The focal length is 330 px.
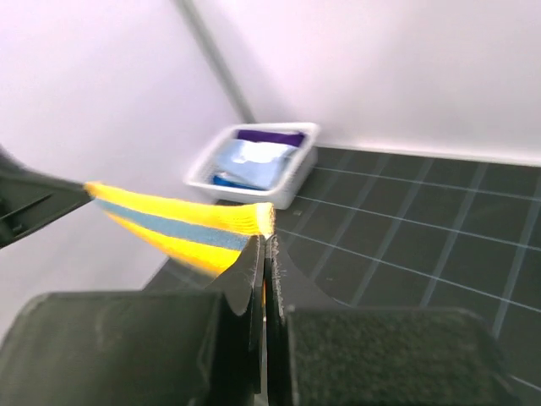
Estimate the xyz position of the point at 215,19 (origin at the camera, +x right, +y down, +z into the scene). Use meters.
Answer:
(-0.148, -0.485, 0.873)

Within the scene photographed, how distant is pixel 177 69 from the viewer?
90.4cm

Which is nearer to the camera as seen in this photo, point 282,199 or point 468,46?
point 468,46

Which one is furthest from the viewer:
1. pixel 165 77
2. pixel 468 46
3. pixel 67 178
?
pixel 165 77

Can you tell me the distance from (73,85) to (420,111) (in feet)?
2.540

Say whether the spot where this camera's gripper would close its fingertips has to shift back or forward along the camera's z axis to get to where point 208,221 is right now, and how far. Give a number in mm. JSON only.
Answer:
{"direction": "forward", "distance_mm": 38}

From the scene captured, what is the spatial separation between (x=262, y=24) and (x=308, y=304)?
0.853 m

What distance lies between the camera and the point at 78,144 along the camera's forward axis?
76.4 centimetres

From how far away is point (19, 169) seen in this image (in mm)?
326

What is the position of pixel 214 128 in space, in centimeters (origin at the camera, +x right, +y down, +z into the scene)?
(-18.0, -23.3, 103.5)

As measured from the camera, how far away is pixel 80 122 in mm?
759

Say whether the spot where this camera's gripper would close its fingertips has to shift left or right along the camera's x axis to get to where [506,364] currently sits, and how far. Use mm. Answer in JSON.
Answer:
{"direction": "right", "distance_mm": 24}

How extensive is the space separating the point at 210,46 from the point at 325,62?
0.362 metres

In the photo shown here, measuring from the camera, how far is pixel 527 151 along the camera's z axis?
65.1 cm

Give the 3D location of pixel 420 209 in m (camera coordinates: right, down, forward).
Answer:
(0.308, 0.014, 0.682)

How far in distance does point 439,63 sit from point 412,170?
23.4cm

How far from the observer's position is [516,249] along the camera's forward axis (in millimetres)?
549

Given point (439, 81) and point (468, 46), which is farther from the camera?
point (439, 81)

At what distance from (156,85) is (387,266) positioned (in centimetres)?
72.2

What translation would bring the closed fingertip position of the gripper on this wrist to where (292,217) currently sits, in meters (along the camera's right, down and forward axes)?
(0.055, 0.020, 0.673)

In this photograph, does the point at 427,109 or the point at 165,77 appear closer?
the point at 427,109

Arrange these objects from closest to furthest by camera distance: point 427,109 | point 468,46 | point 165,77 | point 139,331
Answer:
point 139,331 < point 468,46 < point 427,109 < point 165,77

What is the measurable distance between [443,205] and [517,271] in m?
0.180

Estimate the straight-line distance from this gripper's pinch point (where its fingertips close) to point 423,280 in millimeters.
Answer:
523

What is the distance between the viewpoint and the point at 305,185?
2.898ft

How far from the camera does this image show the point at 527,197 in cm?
60.0

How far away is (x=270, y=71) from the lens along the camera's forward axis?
90.0 cm
